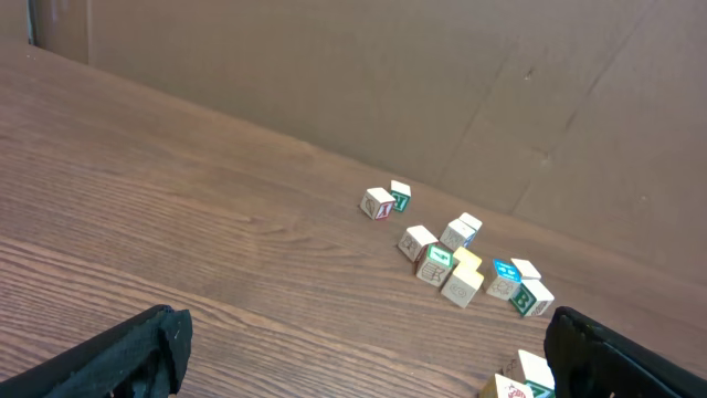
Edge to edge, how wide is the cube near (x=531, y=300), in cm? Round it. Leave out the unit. 4
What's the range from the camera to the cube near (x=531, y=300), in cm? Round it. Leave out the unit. 40
